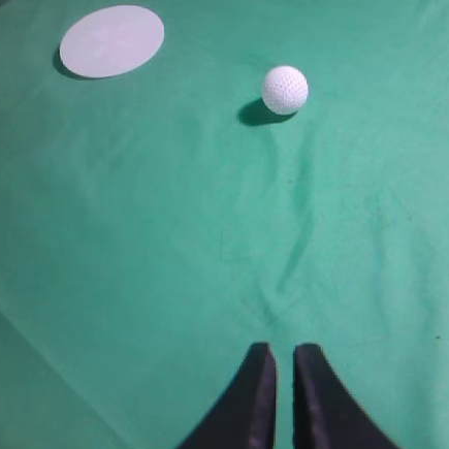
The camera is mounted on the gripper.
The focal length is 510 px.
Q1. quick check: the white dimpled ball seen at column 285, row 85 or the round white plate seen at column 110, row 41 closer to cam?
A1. The white dimpled ball

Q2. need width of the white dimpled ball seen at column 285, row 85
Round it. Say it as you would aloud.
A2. Four centimetres

